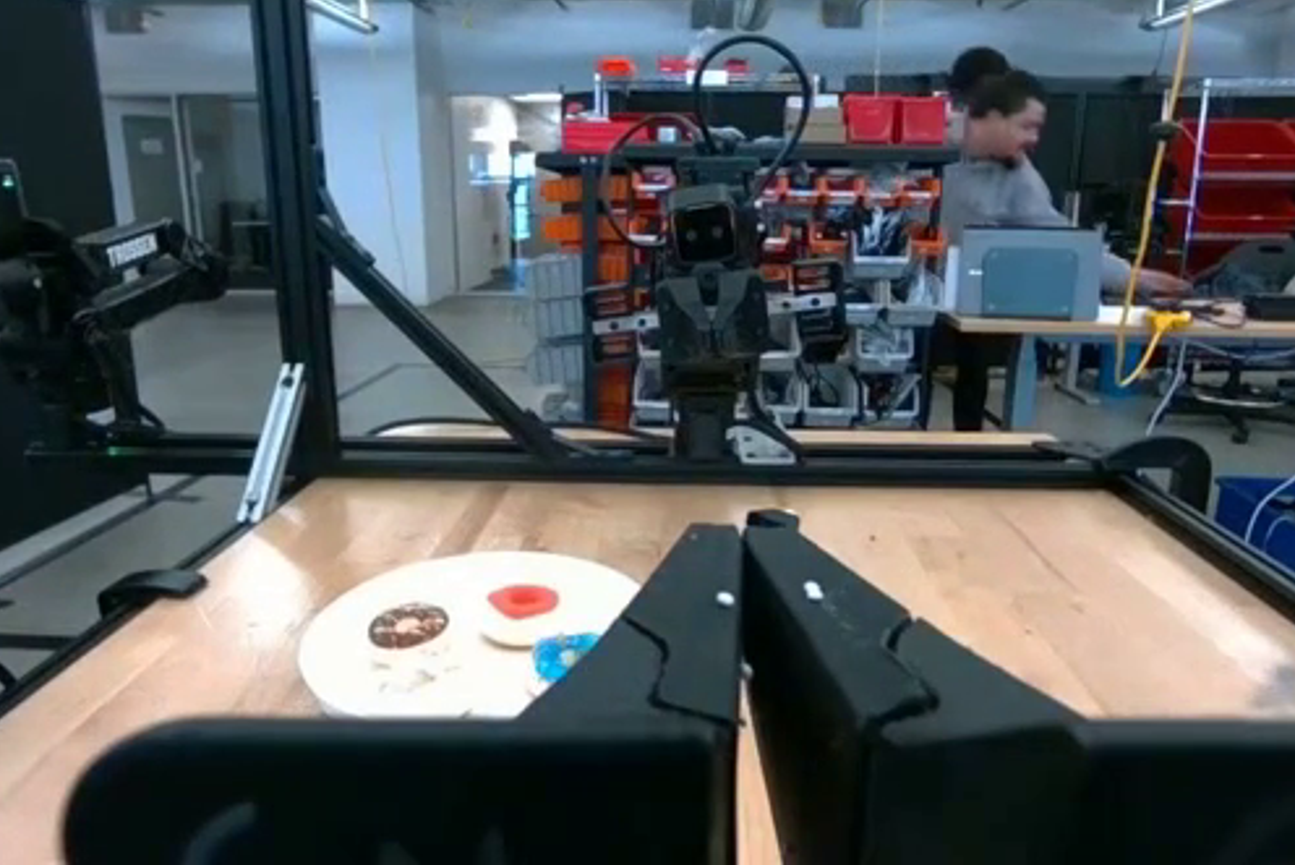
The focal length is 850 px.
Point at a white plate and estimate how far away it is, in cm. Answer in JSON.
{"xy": [479, 672], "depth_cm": 45.1}
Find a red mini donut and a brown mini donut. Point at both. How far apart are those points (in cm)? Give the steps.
Red mini donut: at (520, 602), depth: about 50.0 cm
Brown mini donut: at (408, 625), depth: about 48.0 cm
Offset in the image plane: about 6.1 cm
Depth offset = 50.0 - 48.0 = 2.0 cm
Distance = sqrt(offset in the image plane^2 + depth offset^2) = sqrt(6.1^2 + 2.0^2) = 6.4 cm
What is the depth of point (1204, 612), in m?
0.525
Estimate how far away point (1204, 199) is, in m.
3.497
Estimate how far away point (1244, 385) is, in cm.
356.5
